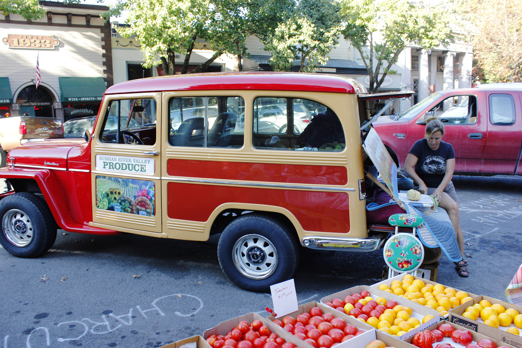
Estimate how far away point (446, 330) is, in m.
2.473
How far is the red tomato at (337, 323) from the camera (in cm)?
257.4
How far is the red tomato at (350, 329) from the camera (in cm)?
247.5
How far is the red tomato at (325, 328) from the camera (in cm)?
252.0
